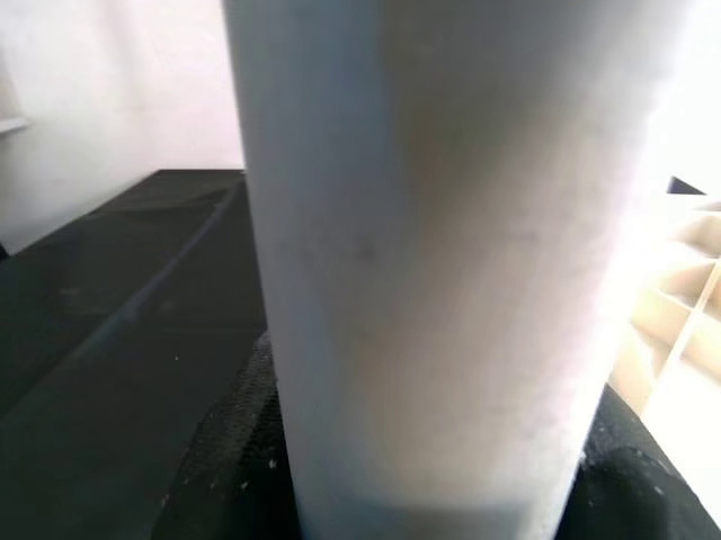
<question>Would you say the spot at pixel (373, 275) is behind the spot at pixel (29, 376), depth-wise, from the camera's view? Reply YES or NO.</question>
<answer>NO.</answer>
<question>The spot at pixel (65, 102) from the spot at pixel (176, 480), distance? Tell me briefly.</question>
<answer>Straight line: 36.4 in.</answer>
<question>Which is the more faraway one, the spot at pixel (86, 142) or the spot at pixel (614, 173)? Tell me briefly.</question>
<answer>The farther one is the spot at pixel (86, 142).</answer>
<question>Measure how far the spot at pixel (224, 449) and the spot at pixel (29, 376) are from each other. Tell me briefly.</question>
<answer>It's about 12.9 in.</answer>
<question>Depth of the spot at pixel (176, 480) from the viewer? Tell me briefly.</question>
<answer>I'd say 2.3 in.</answer>
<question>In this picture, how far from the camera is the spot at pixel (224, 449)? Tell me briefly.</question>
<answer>Its depth is about 2.4 in.</answer>
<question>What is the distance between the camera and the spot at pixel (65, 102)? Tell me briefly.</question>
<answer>It's roughly 30.8 in from the lens.</answer>
